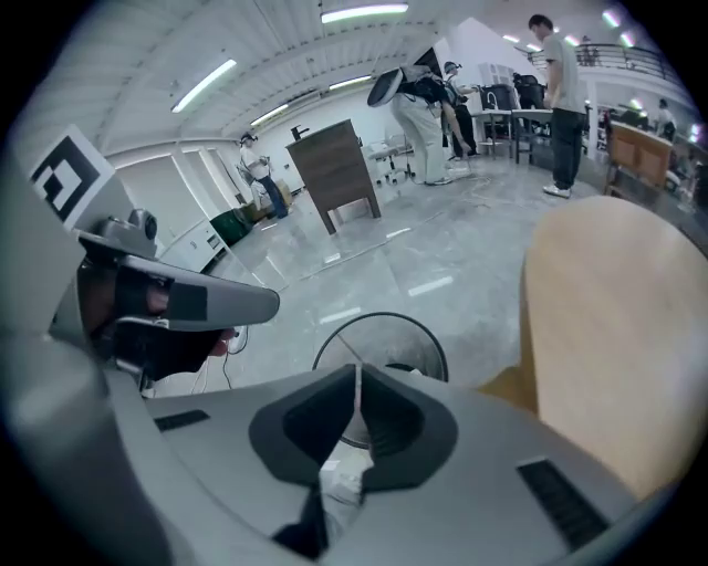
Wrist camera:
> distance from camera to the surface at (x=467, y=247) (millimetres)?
approximately 728 mm
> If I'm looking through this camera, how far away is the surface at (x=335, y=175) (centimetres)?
approximately 102.9 cm
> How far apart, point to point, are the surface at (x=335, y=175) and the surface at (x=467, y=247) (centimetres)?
approximately 94.5 cm
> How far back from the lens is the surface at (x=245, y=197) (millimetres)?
approximately 4049 mm
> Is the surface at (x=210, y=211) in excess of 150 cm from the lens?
yes
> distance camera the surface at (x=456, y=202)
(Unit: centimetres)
approximately 107.3 cm
